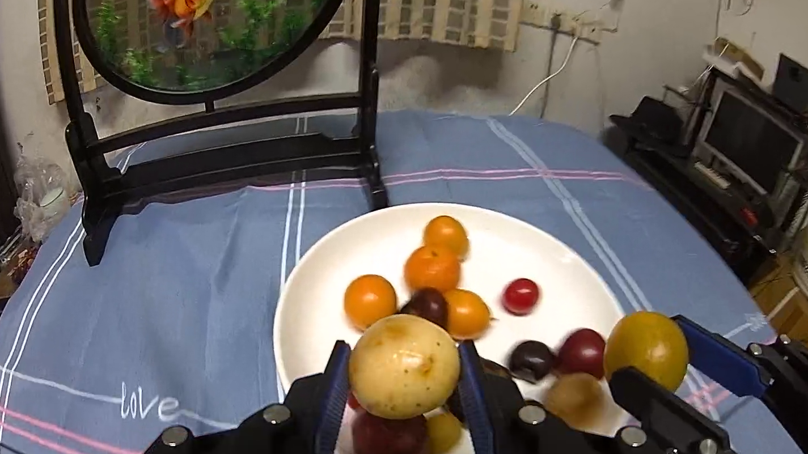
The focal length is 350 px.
(1) Is the width of the pale yellow speckled fruit seen at <404, 365> over 2 centimeters?
Solution: Yes.
(2) left or right: which way should the yellow-green fruit seen at <647, 348> move to be centred horizontally in the shot?
Solution: left
(3) vertically in the picture, does the white plate seen at <318, 286> go down or up to reach the pale yellow speckled fruit seen at <404, 365>?
Solution: down
(4) To reach the white plate seen at <318, 286>, which way would the yellow-green fruit seen at <647, 348> need to slide across the image, right or left?
Solution: left
(5) Toward the yellow-green fruit seen at <647, 348>: does the white plate seen at <318, 286> go closer to the camera or farther from the camera?
Solution: closer
(6) Seen from the wrist camera, is moving the pale yellow speckled fruit seen at <404, 365> toward the yellow-green fruit seen at <647, 348> a move to the right or to the left?
Solution: right
